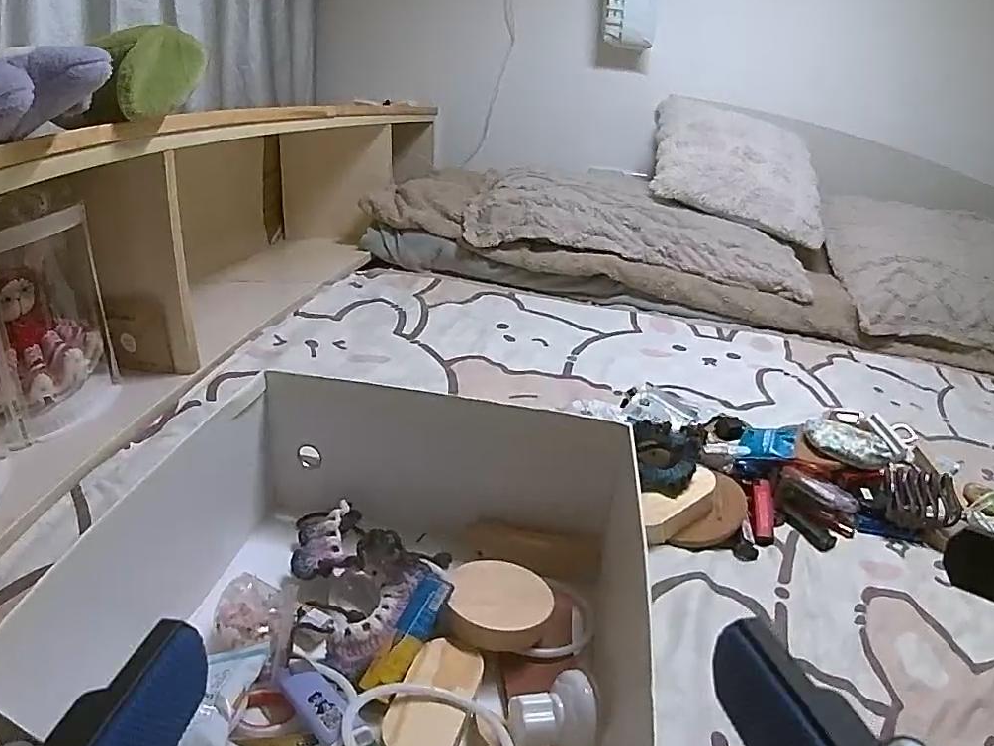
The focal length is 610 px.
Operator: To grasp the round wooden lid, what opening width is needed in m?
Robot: 0.064 m
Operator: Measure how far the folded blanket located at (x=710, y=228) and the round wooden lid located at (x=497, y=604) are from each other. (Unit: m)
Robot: 0.987 m
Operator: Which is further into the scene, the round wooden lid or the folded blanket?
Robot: The folded blanket
